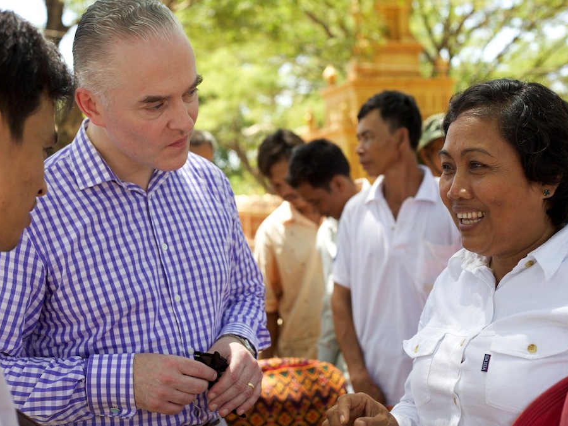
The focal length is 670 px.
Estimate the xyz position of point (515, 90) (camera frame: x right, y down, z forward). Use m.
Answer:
(0.74, -0.39, 2.14)

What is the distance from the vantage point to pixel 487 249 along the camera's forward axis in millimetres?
2136

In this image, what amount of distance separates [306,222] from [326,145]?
26.2 inches

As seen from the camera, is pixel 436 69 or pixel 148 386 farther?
pixel 436 69

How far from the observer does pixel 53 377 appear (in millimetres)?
2071

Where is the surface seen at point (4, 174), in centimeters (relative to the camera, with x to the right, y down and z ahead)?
(-60, -8, 141)

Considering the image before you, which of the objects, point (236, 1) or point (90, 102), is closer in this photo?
point (90, 102)

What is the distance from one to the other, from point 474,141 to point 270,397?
139 centimetres

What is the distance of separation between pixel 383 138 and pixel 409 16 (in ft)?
33.6

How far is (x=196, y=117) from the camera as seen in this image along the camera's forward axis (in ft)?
7.91

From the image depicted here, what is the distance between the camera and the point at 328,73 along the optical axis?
12.6 meters

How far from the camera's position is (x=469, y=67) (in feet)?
61.1

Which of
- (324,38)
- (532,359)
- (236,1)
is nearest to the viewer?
(532,359)

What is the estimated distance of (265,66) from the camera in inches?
654

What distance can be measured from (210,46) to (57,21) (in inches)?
276

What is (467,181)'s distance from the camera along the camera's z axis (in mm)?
2157

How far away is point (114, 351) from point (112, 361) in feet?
0.41

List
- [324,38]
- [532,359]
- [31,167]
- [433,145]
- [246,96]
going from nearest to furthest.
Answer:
[31,167]
[532,359]
[433,145]
[324,38]
[246,96]

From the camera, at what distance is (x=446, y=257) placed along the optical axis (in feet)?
11.6

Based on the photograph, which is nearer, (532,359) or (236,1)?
(532,359)

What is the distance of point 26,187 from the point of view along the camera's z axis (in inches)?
58.5

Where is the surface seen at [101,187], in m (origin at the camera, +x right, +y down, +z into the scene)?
(-0.65, -0.09, 2.36)

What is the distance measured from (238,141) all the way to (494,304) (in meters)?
18.0
